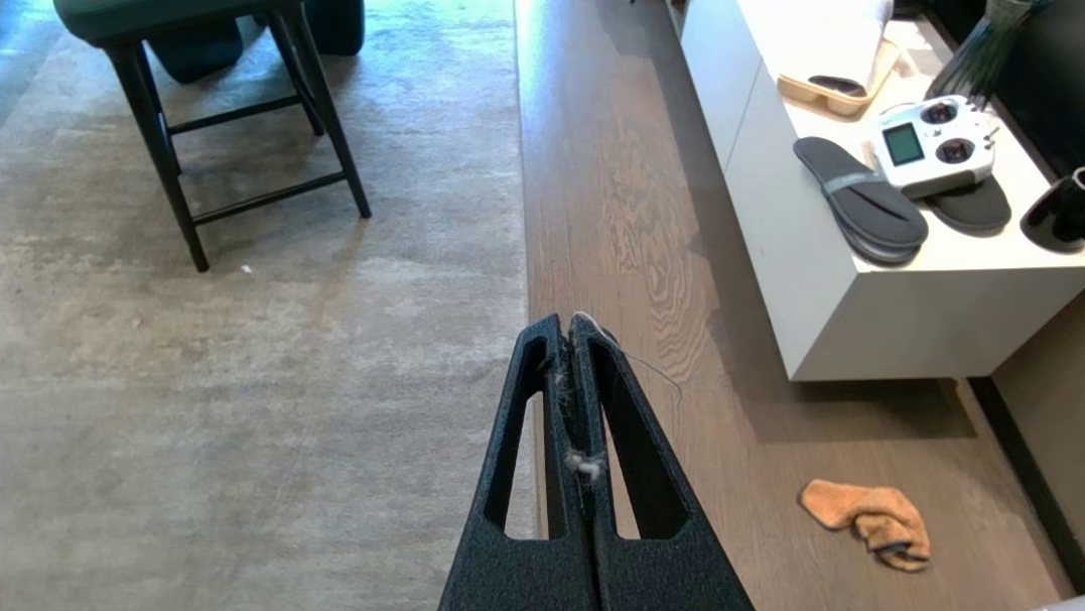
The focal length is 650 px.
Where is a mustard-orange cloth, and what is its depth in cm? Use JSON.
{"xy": [872, 507], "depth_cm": 112.9}
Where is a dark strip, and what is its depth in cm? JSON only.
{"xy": [312, 185], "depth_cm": 147.9}
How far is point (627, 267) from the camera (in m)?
1.51
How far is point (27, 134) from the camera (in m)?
1.81
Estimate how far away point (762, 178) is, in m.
1.31
